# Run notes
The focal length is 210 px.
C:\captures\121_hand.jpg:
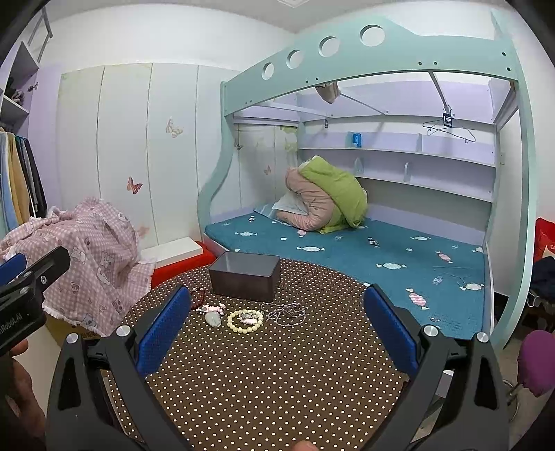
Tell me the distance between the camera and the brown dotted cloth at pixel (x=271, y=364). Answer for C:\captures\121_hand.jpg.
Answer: 28.4 centimetres
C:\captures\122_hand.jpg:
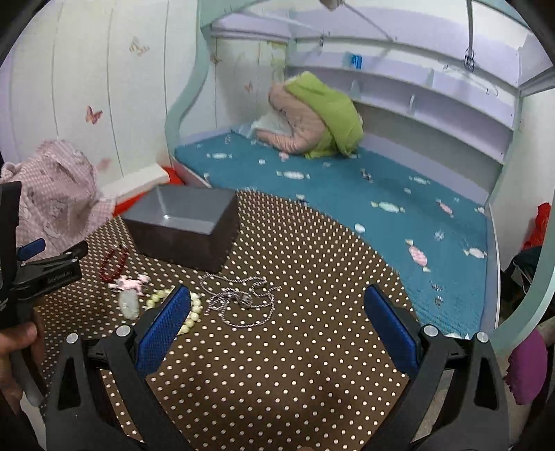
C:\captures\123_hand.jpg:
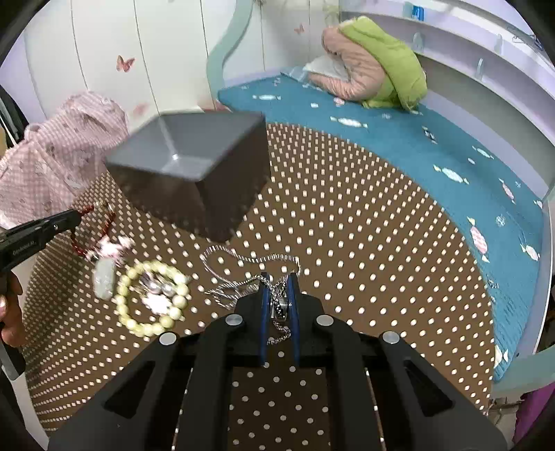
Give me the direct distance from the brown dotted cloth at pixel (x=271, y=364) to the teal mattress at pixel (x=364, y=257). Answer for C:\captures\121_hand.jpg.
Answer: 102.6 centimetres
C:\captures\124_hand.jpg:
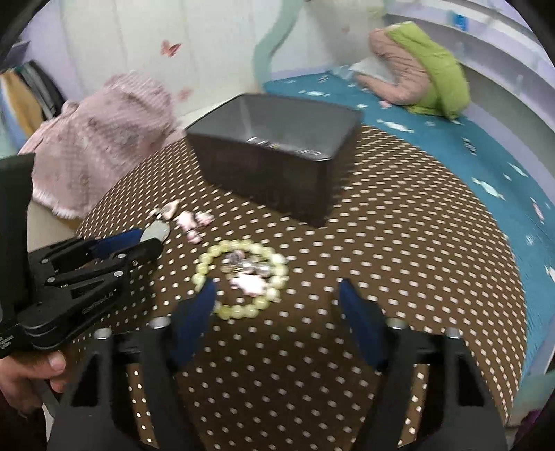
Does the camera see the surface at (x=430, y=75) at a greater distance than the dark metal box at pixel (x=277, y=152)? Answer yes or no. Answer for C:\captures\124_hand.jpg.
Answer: Yes
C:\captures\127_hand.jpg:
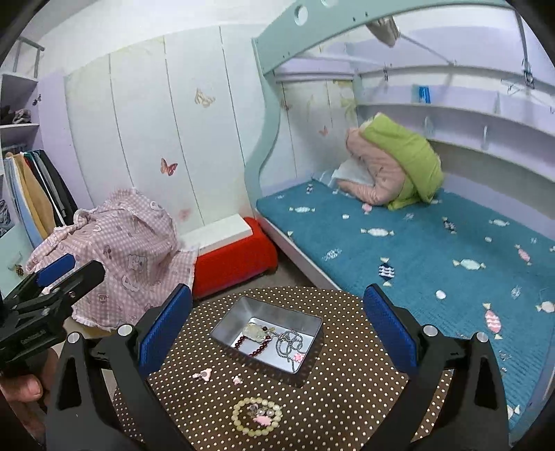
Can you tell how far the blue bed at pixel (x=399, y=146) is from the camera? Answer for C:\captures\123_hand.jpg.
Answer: 72.8 centimetres
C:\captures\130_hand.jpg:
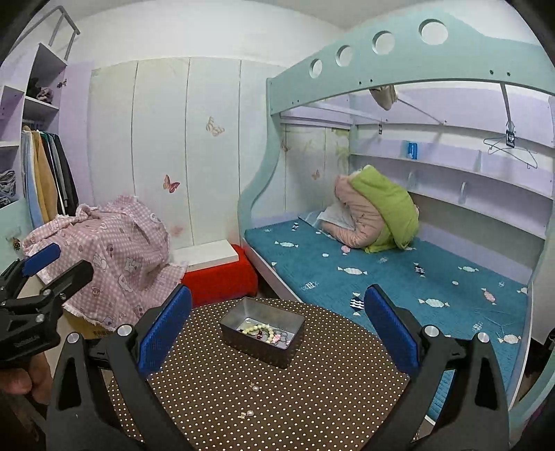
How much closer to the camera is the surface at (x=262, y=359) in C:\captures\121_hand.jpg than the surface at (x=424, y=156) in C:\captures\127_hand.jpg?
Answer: 70.9 centimetres
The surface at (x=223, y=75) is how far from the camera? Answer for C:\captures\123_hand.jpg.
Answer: 114.1 centimetres
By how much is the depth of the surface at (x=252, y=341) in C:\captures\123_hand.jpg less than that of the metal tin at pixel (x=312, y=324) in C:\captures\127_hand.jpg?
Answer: 23.1 centimetres
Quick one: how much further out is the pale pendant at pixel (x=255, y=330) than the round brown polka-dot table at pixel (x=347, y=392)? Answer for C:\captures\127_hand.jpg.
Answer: 11.7 centimetres
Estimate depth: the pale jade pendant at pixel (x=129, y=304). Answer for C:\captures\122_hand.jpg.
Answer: 20.3 centimetres
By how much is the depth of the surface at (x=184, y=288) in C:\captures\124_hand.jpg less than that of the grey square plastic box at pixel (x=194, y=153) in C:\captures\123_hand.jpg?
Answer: 8.1 centimetres
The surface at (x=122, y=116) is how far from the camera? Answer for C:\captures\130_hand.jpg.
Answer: 104.1 centimetres
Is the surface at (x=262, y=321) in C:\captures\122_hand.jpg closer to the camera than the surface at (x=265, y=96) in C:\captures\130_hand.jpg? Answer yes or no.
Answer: Yes
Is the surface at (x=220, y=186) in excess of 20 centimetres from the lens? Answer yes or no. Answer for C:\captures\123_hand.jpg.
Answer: No
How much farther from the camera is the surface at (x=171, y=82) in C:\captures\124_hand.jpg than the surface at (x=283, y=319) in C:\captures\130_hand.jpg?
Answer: 58.0 centimetres
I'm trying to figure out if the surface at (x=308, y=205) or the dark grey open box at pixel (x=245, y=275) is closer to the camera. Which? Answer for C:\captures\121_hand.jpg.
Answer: The dark grey open box at pixel (x=245, y=275)
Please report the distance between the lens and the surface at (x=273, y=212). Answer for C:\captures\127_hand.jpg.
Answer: 138.5 centimetres
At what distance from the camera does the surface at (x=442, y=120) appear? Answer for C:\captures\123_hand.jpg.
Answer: 92.3 centimetres
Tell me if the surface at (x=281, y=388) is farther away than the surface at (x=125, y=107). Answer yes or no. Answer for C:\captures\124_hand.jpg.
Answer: No
